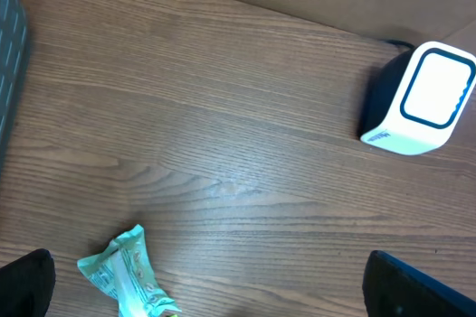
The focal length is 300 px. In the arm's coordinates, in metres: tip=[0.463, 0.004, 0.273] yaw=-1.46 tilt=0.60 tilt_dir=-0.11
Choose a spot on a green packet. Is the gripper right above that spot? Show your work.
Green packet: pixel (118, 270)
Spot straight below the gripper: (170, 218)
Offset right in the image: about -0.056 m
Offset up in the image: about -0.054 m
Image right, in the arm's axes = (cos(yaw), sin(yaw)) = (cos(-1.46), sin(-1.46)) = (0.111, -0.994)
Image up, in the arm's axes = (-sin(yaw), cos(yaw)) = (0.994, 0.111)
Move = offset right * image right + offset up * image up = -0.056 * (0.111, -0.994) + (-0.054) * (0.994, 0.111) = (-0.060, 0.050) m
New position = tip + move = (0.463, 0.004) + (-0.060, 0.050) = (0.403, 0.054) m
Length of the move = sqrt((-0.060)^2 + 0.050^2) = 0.078 m
Lined up (within 0.02 m)? 0.078 >= 0.02, so no
